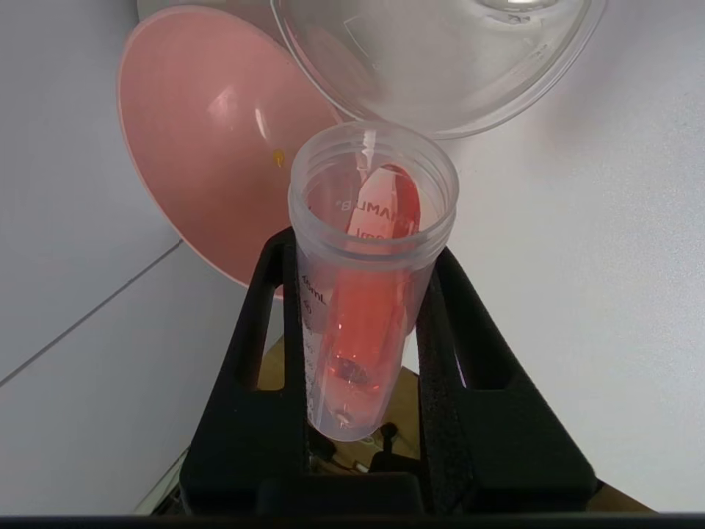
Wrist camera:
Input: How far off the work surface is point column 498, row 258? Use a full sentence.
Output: Measured up from the work surface, point column 498, row 258 is at 0.0 cm.
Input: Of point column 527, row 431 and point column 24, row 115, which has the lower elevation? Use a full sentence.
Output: The one that's lower is point column 24, row 115.
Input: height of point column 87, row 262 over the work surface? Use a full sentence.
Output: Point column 87, row 262 is 9.3 cm above the work surface.
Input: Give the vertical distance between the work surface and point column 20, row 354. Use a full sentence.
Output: Point column 20, row 354 is 16.5 cm above the work surface.
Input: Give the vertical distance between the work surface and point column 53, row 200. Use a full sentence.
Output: Point column 53, row 200 is 9.8 cm above the work surface.
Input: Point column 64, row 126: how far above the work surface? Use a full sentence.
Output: Relative to the work surface, the height of point column 64, row 126 is 7.4 cm.
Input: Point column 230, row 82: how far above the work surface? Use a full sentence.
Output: Point column 230, row 82 is 2.4 cm above the work surface.
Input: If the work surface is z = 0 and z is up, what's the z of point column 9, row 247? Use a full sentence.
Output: Measured up from the work surface, point column 9, row 247 is at 13.6 cm.
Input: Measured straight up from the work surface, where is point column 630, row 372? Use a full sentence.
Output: Measured up from the work surface, point column 630, row 372 is at 0.0 cm.
